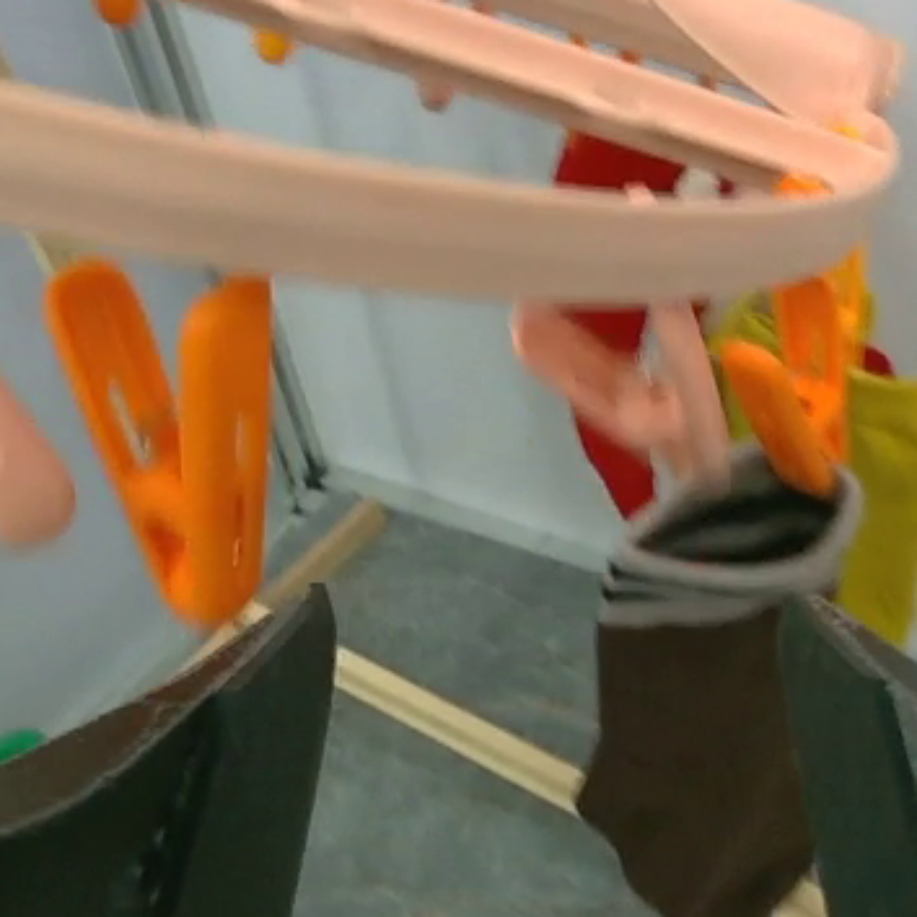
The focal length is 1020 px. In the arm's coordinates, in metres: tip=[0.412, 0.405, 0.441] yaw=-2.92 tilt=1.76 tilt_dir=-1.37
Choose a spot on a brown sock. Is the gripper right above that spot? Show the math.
Brown sock: at (692, 775)
Spot straight below the gripper: below the image
Error right in the image ≈ 0.027 m
Error up in the image ≈ 0.095 m
Image right, in the arm's axes = (cos(yaw), sin(yaw)) = (cos(-2.92), sin(-2.92)) = (-0.976, -0.220)
Image up, in the arm's axes = (-sin(yaw), cos(yaw)) = (0.220, -0.976)
Move = error right × image right + error up × image up = 0.027 × (-0.976, -0.220) + 0.095 × (0.220, -0.976) = (-0.005, -0.099) m
Target = tip + move = (0.412, 0.405) + (-0.005, -0.099) = (0.407, 0.306) m
Distance to move = √((-0.005)² + (-0.099)²) = 0.099 m
Lined up (within 0.02 m)? 0.099 ≥ 0.02, so no
